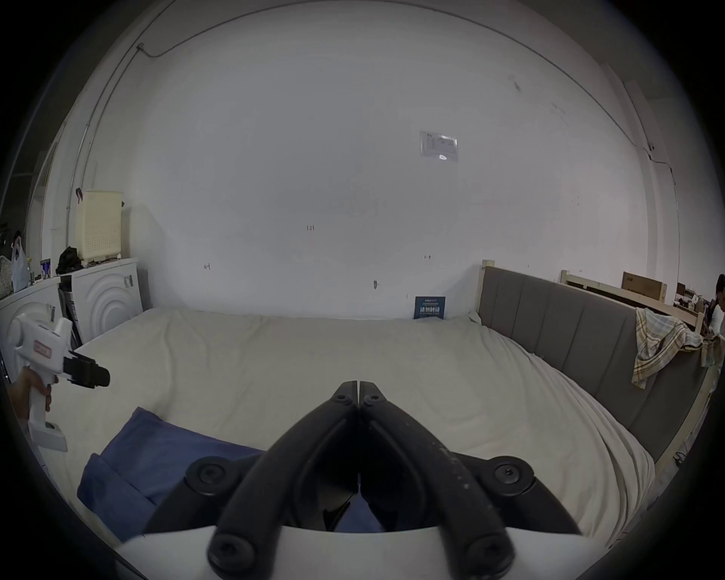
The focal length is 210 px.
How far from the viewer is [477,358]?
2.162 feet

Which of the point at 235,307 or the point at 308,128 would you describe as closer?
the point at 308,128

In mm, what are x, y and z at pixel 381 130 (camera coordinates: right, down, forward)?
(99, -851, 929)

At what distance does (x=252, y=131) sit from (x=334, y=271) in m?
0.949

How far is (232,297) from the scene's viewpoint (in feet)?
3.532

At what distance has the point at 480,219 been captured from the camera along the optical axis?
41.57 inches

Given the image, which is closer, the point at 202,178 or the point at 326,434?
the point at 326,434

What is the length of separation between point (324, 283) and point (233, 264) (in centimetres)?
52.5

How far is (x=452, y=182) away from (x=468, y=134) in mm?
363

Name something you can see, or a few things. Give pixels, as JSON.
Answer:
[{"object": "checked cloth", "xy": [664, 349]}, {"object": "grey padded headboard", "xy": [569, 333]}, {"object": "shirt", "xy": [157, 454]}]

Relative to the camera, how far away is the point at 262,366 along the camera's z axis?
59.4 centimetres

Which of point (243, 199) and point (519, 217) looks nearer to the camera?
point (243, 199)

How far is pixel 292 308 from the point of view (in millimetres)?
1106

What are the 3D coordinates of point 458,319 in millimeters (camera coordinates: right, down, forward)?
(507, 154, 1061)

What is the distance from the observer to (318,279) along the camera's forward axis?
108.2cm

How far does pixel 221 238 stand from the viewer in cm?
100.7

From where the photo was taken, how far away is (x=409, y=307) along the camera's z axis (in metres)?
1.140

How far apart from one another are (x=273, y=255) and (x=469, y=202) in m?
1.095
